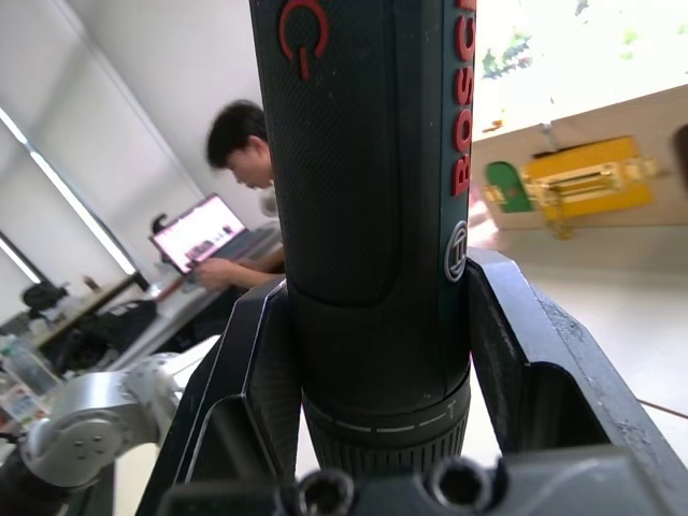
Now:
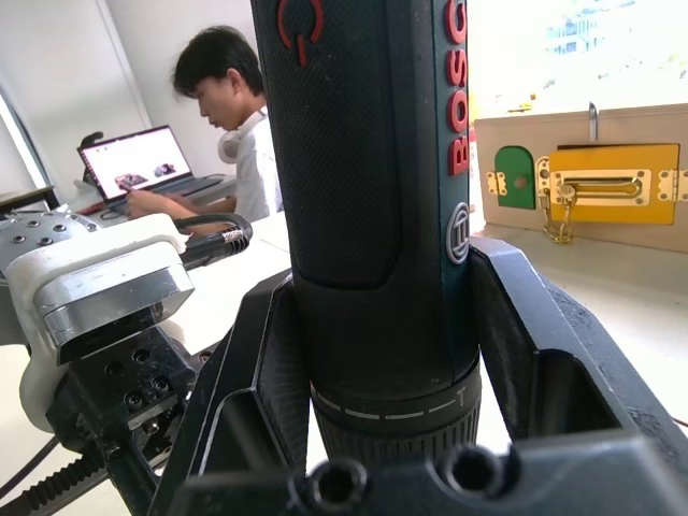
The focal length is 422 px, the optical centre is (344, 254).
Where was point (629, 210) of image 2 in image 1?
[610, 198]
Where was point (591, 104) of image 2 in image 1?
[544, 119]
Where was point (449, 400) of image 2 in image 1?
on the gripper
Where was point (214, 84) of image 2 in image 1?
[240, 153]
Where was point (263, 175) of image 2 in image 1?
hidden
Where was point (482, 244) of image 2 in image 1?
on the gripper
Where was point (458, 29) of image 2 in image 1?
on the gripper
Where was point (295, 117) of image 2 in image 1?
on the gripper
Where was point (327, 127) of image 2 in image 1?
on the gripper
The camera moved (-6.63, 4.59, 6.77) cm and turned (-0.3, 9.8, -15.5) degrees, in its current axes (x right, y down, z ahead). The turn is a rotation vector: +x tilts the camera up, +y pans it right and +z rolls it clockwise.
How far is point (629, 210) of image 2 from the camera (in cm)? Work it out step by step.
In image 1: (610, 198)
Lens distortion: small
Without the rotation = (610, 198) rotated by (0.3, -9.8, 15.5) degrees = (524, 258)
Shift in x = 524 - 629 = -105 px
Pixels from centre = 524 - 344 = 180 px
Depth = (focal length * move right - pixels from centre * move ahead) / shift = (422 * (-6.63) - 180 * 6.77) / (-105) = (-2797.86 - 1218.6) / (-105) = -4016.46 / (-105) = 38.3 cm
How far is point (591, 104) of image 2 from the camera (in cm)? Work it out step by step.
In image 1: (544, 119)
Lens distortion: small
Without the rotation = (544, 119) rotated by (0.3, -9.8, 15.5) degrees = (489, 171)
Shift in x = 489 - 591 = -102 px
Pixels from centre = 489 - 344 = 145 px
Depth = (focal length * move right - pixels from centre * move ahead) / shift = (422 * (-6.63) - 145 * 6.77) / (-102) = (-2797.86 - 981.65) / (-102) = -3779.51 / (-102) = 37.1 cm
